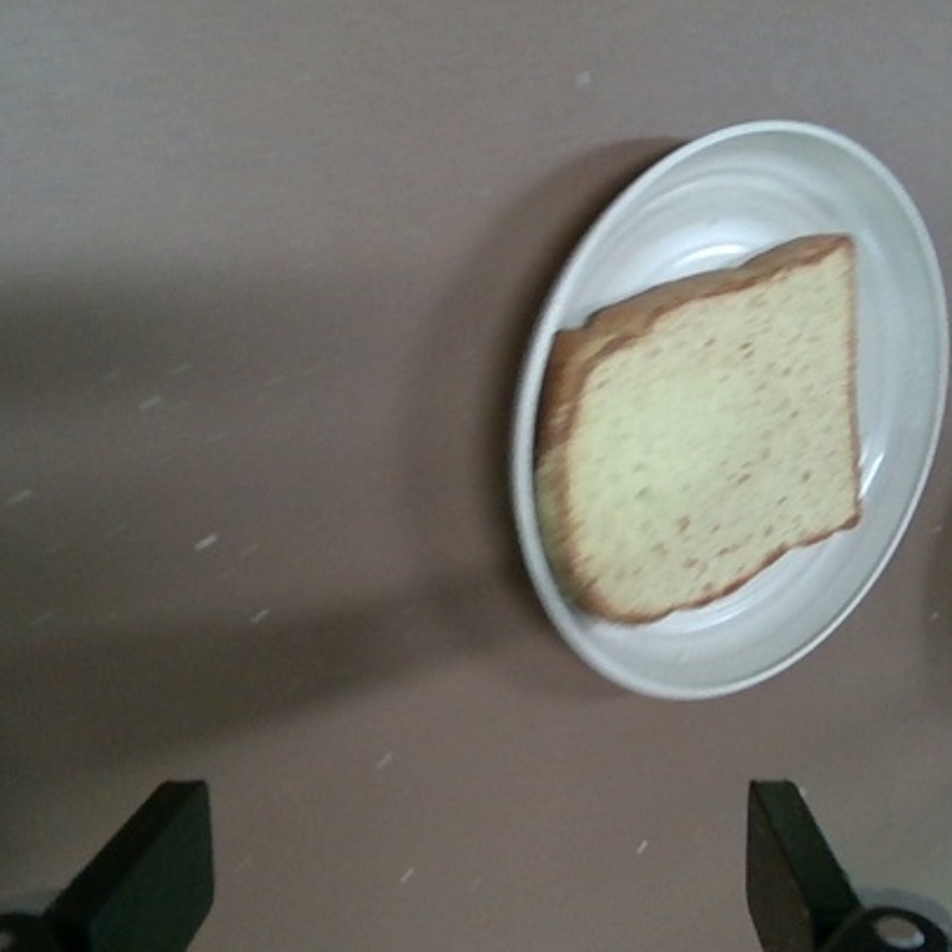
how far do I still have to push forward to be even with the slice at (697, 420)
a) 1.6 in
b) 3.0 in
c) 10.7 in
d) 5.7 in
d
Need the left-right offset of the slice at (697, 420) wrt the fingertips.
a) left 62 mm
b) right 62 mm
b
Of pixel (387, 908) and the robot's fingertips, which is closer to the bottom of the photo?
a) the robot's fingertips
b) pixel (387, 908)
b
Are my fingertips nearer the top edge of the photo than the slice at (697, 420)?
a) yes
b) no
b
